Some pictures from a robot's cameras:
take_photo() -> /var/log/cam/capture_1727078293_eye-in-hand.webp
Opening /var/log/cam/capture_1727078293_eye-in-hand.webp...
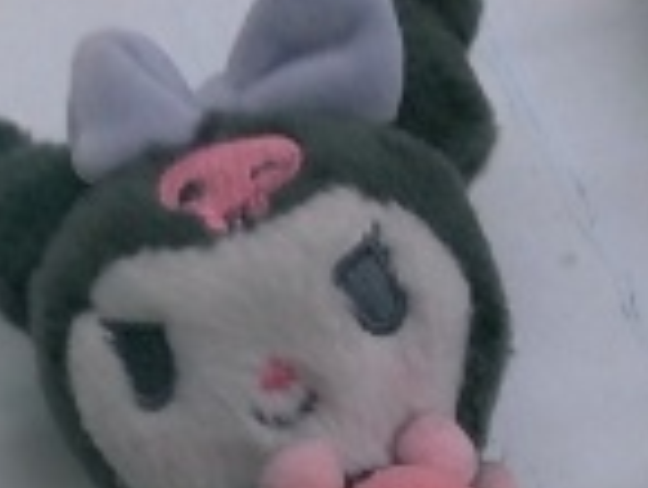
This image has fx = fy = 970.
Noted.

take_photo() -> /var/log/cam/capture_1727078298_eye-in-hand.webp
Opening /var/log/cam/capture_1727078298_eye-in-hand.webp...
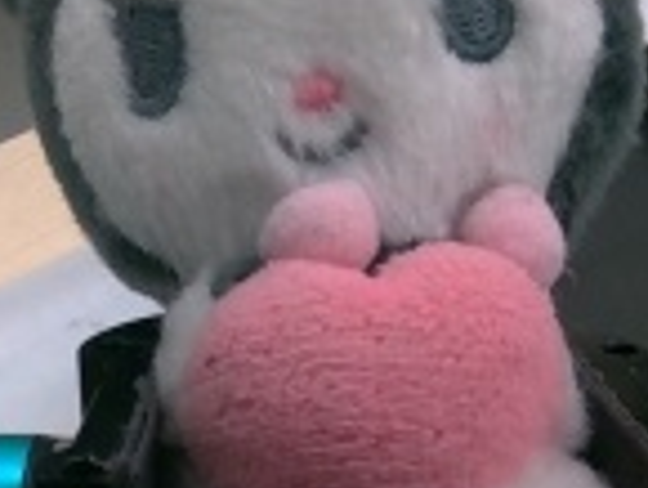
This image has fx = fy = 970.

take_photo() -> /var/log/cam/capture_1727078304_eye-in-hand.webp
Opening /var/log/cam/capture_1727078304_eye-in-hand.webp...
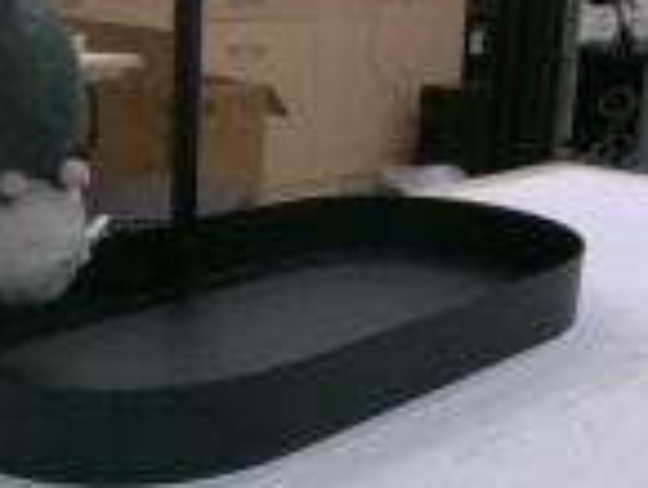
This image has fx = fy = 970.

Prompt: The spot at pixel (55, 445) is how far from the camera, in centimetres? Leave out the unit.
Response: 25.7

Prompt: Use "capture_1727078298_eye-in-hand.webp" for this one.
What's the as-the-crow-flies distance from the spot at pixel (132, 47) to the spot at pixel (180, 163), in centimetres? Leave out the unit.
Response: 1.0

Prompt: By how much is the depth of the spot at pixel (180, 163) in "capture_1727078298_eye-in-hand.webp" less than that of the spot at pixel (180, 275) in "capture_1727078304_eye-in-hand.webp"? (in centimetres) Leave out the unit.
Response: 35.2

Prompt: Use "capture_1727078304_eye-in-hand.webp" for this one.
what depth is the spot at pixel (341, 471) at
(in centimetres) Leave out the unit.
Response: 27.2

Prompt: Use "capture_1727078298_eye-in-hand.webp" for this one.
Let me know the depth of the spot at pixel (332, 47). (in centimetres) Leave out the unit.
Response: 7.0

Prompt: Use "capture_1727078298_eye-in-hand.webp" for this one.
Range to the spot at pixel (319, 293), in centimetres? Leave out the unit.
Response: 6.2

